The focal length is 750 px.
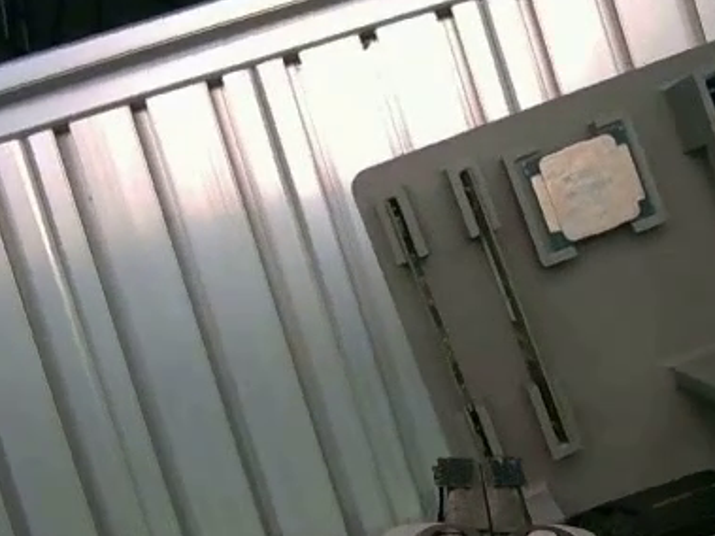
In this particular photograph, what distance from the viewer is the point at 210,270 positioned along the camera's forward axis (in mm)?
375

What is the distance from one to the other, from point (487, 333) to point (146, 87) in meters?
0.21

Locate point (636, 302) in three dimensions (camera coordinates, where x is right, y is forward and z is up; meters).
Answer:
(0.136, 0.350, -0.017)

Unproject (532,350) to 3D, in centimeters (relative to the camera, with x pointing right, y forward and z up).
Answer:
(8.0, 33.3, -3.7)

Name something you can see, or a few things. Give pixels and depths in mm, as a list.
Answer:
- flat grey plastic holder [644, 321]: 350 mm
- square silver CPU chip [589, 193]: 338 mm

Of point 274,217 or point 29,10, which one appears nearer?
point 274,217

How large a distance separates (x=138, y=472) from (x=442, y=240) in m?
0.19

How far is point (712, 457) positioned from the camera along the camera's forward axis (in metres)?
0.35

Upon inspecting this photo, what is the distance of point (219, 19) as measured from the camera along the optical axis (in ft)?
1.21

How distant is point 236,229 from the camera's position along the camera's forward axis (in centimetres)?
37.3

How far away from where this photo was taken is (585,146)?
1.107 ft

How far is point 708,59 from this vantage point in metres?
0.35

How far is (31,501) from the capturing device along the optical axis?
0.38 meters

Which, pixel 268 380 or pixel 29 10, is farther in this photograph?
pixel 29 10

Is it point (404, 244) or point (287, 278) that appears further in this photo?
point (287, 278)

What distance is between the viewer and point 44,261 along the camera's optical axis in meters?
0.38

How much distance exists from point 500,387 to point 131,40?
24.7 centimetres

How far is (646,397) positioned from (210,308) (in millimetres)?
218
